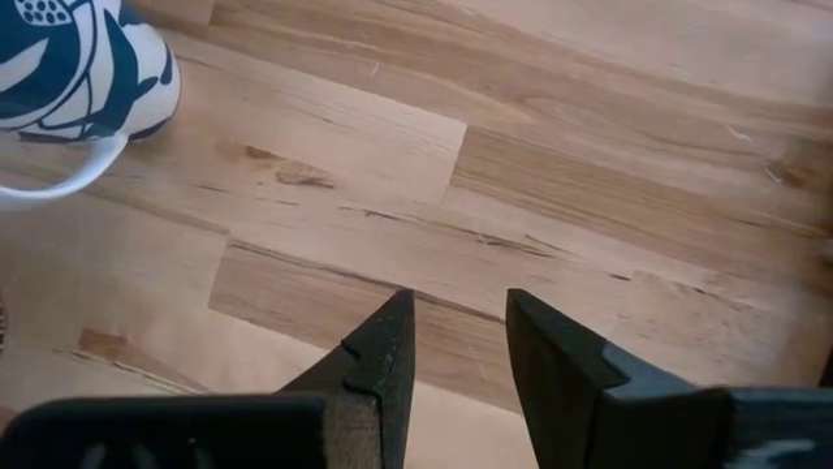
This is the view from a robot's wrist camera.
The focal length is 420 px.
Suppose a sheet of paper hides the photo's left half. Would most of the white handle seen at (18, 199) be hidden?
Yes.
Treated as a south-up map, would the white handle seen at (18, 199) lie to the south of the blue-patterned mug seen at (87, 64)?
No.
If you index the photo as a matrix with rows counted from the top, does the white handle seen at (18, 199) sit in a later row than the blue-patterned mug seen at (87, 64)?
Yes.
